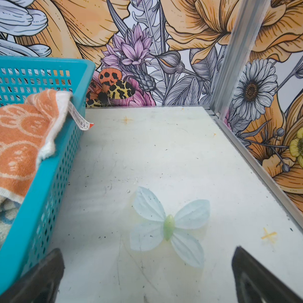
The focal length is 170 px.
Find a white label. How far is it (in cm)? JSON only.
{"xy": [78, 116], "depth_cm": 16.7}
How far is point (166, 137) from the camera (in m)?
0.34
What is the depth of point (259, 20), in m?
0.34
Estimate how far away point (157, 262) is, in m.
0.18
